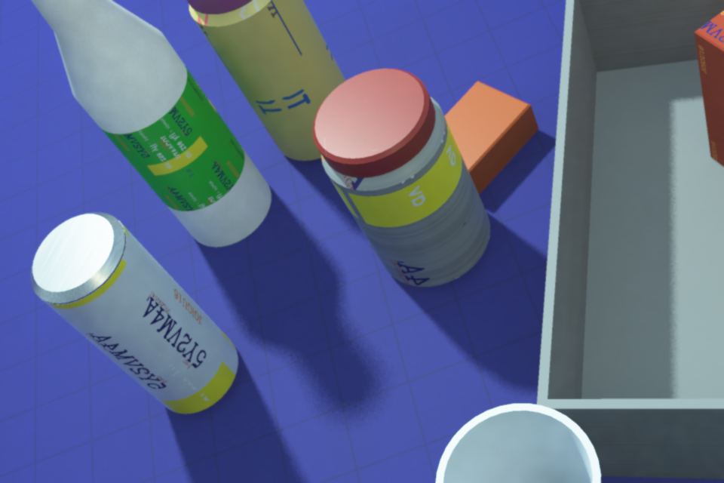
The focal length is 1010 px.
| the surface at 661,337 depth estimate (cm) | 50.1 |
| the jar seen at 402,176 depth value (cm) | 49.1 |
| depth order the surface at 547,360 vs the block seen at 489,130 - farther | block seen at 489,130 |
| depth of the can seen at 134,312 (cm) | 50.0 |
